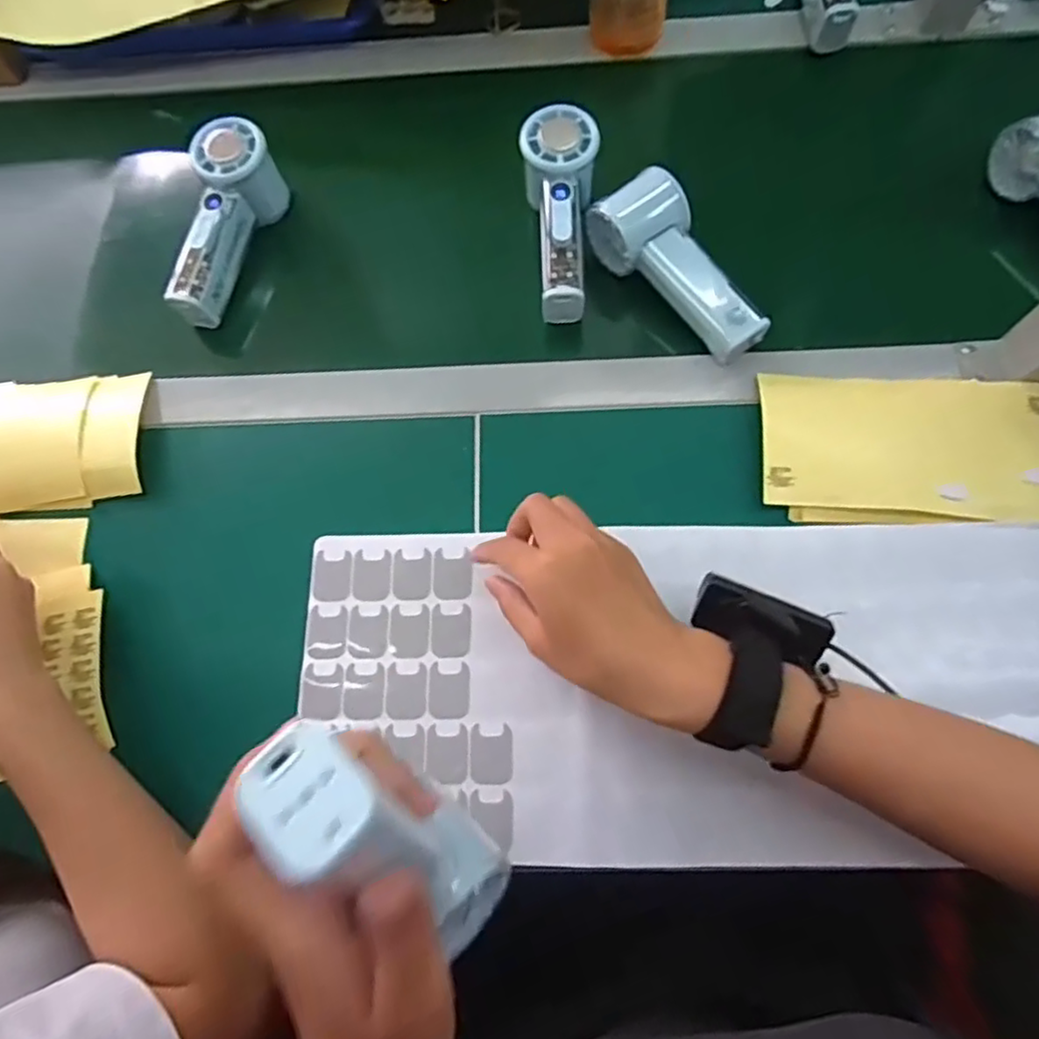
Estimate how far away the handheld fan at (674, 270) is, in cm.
46.8
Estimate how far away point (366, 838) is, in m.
0.220
